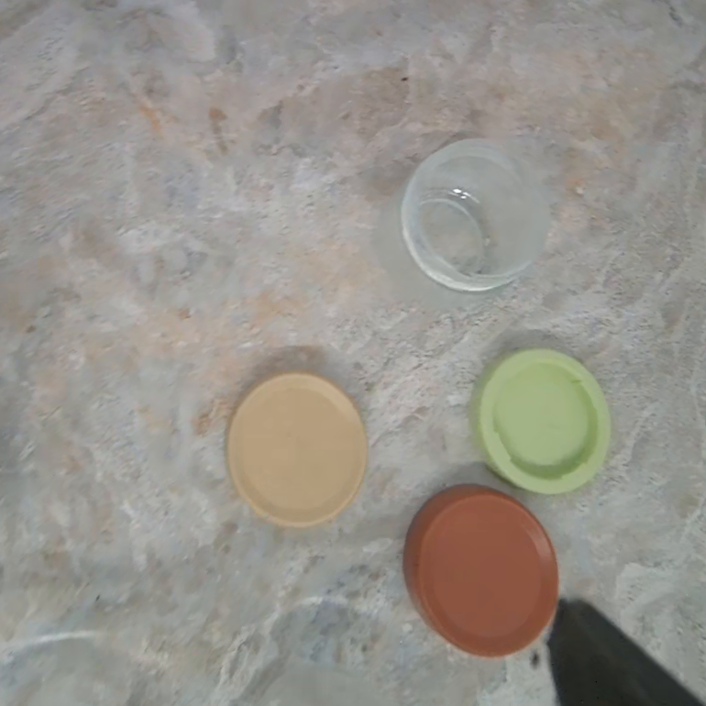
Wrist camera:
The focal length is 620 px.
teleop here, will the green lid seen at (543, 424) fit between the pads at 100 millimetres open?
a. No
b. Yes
b

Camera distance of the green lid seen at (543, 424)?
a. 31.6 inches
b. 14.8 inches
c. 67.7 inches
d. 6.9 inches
b

